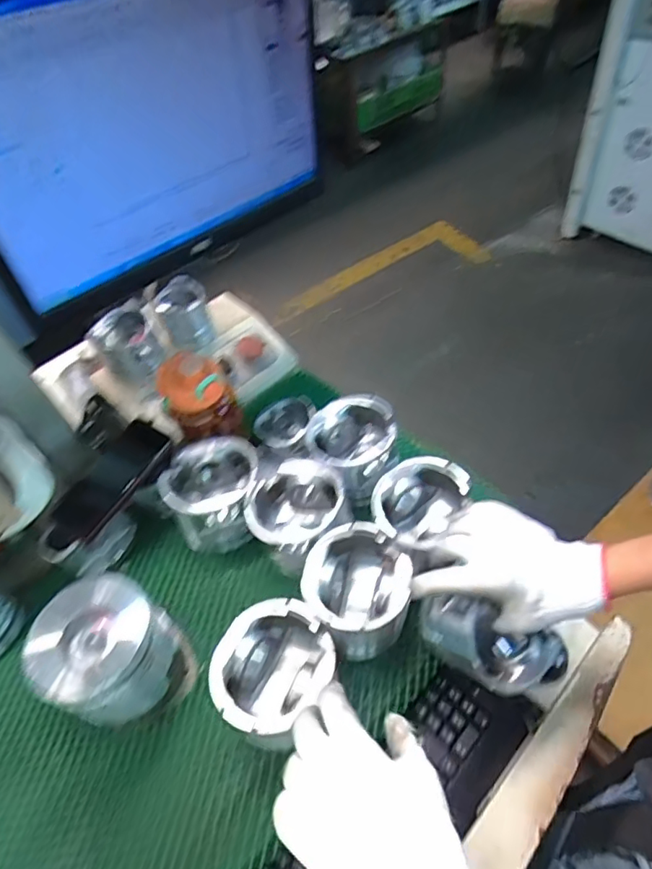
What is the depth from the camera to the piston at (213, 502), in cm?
69.2
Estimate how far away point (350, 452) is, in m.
0.66
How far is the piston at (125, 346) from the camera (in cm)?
81.1
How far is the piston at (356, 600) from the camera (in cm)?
58.6
